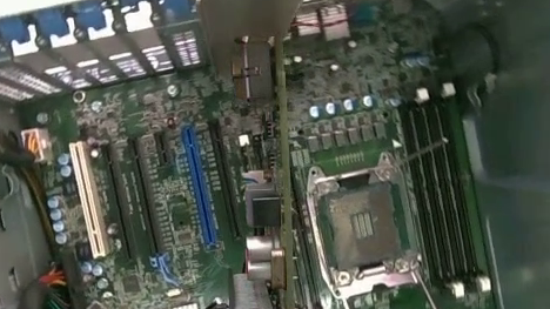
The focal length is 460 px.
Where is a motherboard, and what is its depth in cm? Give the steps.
Pixel: (152, 162)
Opposite edges: (83, 282), (468, 176)
Apparent size = sqrt((468 - 83)**2 + (282 - 176)**2) = 399 px
Actual size ~ 29.9 cm
Depth = focal length * actual size / apparent size = 460 * 29.9 / 399 = 34.5 cm
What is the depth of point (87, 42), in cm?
24.3
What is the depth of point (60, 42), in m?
0.24
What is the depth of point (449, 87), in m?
0.33
